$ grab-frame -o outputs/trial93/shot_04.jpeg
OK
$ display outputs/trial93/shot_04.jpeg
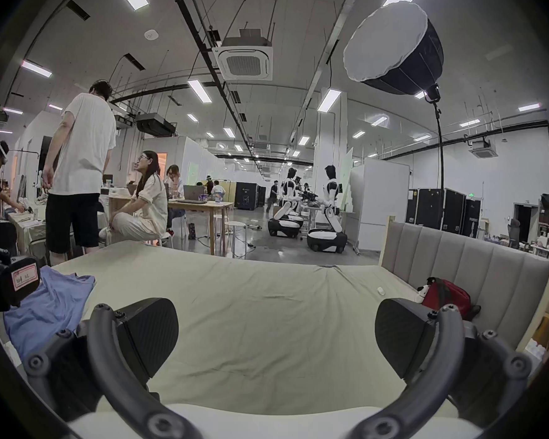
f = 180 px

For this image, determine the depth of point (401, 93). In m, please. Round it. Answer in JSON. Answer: {"estimate_m": 0.8}
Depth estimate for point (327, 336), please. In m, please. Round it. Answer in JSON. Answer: {"estimate_m": 0.5}
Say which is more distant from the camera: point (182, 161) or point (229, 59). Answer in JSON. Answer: {"estimate": "point (182, 161)"}
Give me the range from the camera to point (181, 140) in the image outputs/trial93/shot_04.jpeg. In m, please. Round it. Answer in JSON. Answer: {"estimate_m": 6.0}
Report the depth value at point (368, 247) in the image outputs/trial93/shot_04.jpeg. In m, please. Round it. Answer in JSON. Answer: {"estimate_m": 3.0}
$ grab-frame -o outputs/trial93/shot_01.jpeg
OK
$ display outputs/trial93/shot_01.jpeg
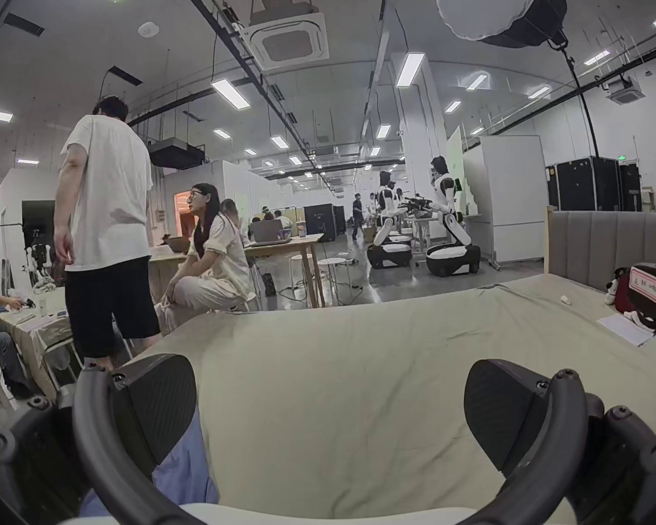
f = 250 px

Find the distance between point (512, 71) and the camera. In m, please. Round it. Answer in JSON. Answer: {"estimate_m": 4.4}
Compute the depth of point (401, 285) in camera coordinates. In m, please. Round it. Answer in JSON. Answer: {"estimate_m": 2.9}
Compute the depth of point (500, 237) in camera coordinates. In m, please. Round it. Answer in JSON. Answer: {"estimate_m": 2.7}
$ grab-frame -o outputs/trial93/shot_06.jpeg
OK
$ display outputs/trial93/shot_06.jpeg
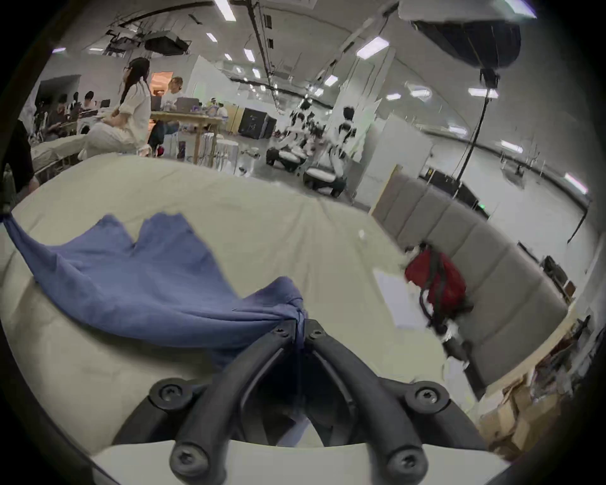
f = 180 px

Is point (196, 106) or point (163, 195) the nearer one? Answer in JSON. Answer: {"estimate": "point (163, 195)"}
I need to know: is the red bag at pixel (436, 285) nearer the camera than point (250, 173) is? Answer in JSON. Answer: {"estimate": true}
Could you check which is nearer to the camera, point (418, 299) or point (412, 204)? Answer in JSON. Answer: {"estimate": "point (418, 299)"}
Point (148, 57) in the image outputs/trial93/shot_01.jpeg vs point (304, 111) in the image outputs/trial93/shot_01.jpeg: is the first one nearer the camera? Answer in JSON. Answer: {"estimate": true}
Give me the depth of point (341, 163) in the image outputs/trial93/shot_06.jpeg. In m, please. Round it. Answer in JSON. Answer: {"estimate_m": 2.8}
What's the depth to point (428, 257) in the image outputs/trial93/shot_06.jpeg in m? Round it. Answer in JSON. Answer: {"estimate_m": 0.5}
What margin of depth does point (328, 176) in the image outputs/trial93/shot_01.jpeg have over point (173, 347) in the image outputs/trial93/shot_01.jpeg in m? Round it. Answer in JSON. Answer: {"estimate_m": 7.0}
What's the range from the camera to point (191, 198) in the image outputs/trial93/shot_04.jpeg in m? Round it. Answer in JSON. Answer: {"estimate_m": 2.1}
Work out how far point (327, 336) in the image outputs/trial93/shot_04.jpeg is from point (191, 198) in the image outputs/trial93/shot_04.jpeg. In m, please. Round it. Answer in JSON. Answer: {"estimate_m": 2.1}
